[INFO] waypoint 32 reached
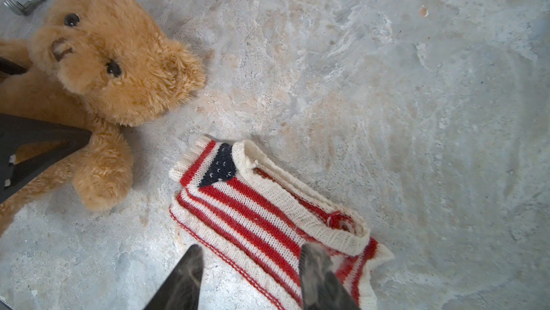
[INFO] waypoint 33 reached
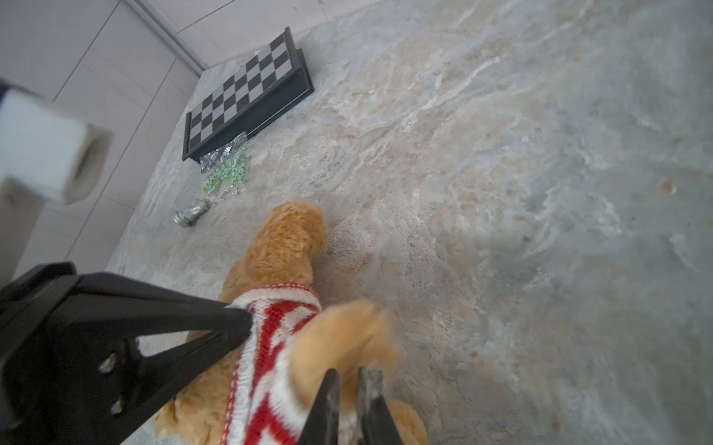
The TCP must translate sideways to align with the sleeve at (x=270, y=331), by 0.04 meters left.
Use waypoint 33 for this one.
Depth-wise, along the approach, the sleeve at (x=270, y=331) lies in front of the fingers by 0.04 meters.
